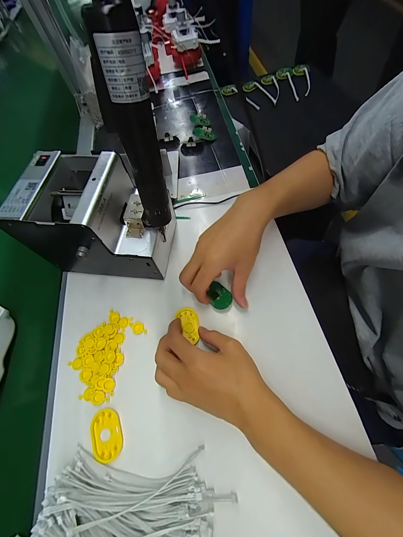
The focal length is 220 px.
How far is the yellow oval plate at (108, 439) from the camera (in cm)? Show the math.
Edges: (103, 408), (110, 462)
Physical size ≈ 6.8 cm
Size in pixels = sqrt((110 - 103)^2 + (462 - 408)^2) = 54 px
Depth = focal length * physical size / size in pixels = 220 * 6.8 / 54 = 27.7 cm
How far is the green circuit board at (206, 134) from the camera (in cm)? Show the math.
Edges: (192, 131), (216, 136)
Physical size ≈ 5.7 cm
Size in pixels = sqrt((216 - 192)^2 + (136 - 131)^2) = 25 px
Depth = focal length * physical size / size in pixels = 220 * 5.7 / 25 = 50.2 cm
